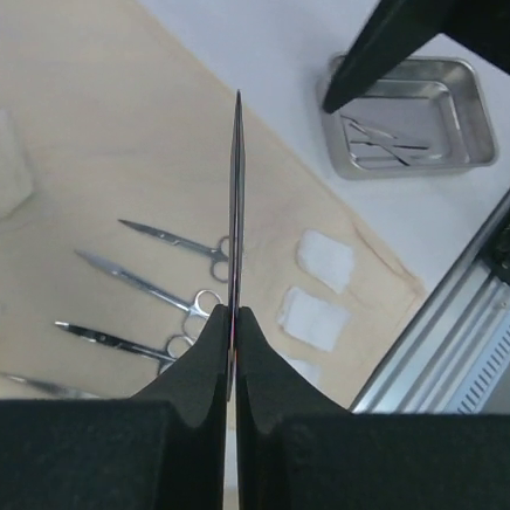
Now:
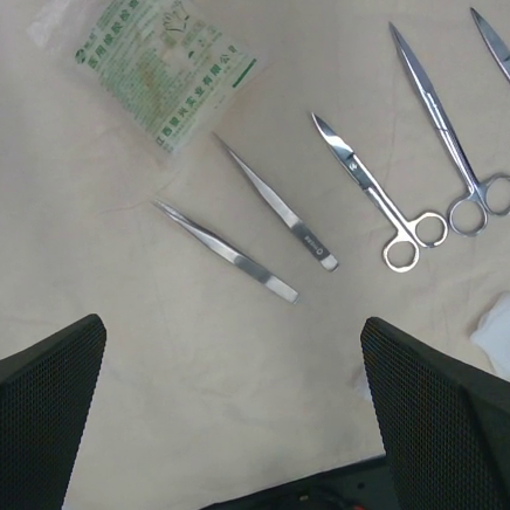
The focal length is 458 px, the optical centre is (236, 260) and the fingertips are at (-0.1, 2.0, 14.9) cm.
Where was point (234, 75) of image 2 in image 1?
out of view
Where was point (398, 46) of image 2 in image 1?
[87, 259]
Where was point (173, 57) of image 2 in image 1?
out of view
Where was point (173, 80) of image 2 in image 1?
out of view
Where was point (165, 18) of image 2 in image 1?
out of view
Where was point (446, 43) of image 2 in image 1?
[116, 243]
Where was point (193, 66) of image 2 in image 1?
out of view
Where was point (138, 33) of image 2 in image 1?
out of view
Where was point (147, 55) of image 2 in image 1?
out of view
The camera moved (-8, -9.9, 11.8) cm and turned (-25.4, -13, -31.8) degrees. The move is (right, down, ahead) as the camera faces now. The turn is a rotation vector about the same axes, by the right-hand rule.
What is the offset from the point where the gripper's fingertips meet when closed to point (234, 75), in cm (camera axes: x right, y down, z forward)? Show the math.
Match in image 1: out of view, so can't triangulate
Depth by eye ~ 26.2 cm
Right of the camera = (x - centre x) * depth / focal length = (234 - 236) * 26.2 / 458 = -0.1 cm
Down from the camera = (y - centre y) * depth / focal length = (75 - 260) * 26.2 / 458 = -10.6 cm
From the fingertips = (right, down, depth) - fingertips = (-0.1, -10.6, 26.2) - (-0.1, 2.0, 14.9) = (0.0, -12.6, 11.3) cm
Between the fingers? no
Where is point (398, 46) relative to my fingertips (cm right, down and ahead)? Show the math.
Match in image 1: (87, 259)
Lens distortion: small
Without the rotation = (87, 259) rotated by (25.4, 13, 31.8) degrees = (264, -4)
Disparity in x = 264 - 398 = -134 px
Pixels from centre = 264 - 236 = 28 px
Depth = (focal length * move right - pixels from centre * move ahead) / disparity = (458 * (-8) - 28 * 11.8) / (-134) = (-3664 - 330.4) / (-134) = -3994.4 / (-134) = 29.8 cm
Right of the camera ~ 10.7 cm
Down from the camera ~ -14.1 cm
From the fingertips = (right, down, depth) - fingertips = (10.7, -14.1, 29.8) - (-0.1, 2.0, 14.9) = (10.8, -16.1, 14.9) cm
Between the fingers? no
